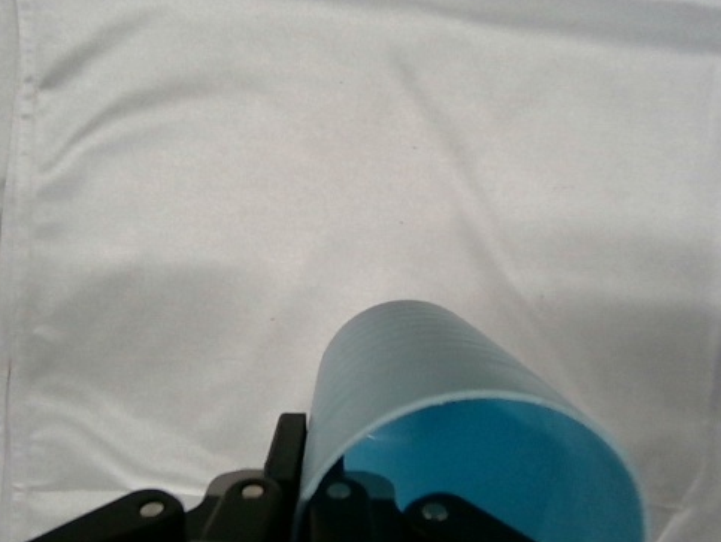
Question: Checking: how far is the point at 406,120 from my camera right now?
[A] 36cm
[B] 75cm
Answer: A

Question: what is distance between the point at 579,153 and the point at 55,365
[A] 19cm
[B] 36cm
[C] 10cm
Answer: B

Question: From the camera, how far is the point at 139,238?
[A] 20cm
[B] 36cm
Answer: B

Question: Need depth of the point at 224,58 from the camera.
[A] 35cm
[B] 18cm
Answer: A

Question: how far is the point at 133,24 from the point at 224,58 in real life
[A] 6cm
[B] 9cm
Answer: A

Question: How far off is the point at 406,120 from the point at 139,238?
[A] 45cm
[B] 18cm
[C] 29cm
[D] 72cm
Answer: B

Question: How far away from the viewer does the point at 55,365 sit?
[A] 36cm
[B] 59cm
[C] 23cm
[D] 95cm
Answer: A

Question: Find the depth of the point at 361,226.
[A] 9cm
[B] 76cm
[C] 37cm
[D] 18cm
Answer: C

